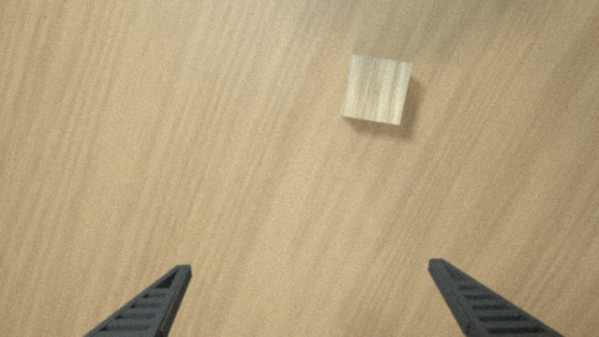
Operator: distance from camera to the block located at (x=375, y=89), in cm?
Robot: 22.6 centimeters.
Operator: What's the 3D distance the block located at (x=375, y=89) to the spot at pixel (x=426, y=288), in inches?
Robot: 6.1 inches.
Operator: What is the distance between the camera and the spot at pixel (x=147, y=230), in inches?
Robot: 11.8 inches.
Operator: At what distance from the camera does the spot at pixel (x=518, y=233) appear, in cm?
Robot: 26.7 centimeters.
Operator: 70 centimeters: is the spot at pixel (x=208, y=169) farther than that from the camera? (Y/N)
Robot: N.
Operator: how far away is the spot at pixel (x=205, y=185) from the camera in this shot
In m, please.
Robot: 0.288 meters.
